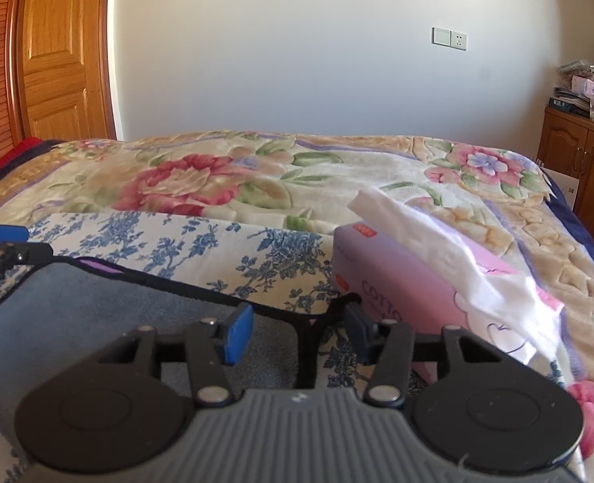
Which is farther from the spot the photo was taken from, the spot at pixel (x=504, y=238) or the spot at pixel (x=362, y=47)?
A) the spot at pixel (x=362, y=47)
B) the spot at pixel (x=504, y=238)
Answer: A
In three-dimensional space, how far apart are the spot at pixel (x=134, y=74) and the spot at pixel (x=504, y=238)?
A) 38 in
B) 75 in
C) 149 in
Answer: B
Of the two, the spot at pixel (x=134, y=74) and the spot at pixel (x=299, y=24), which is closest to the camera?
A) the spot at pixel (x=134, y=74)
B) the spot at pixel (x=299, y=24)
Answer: B
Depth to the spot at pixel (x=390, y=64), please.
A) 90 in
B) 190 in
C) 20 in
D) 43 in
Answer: D
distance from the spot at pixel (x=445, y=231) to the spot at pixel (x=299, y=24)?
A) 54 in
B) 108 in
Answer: A
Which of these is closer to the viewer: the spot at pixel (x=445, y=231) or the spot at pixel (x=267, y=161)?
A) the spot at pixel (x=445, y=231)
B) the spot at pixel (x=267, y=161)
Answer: A
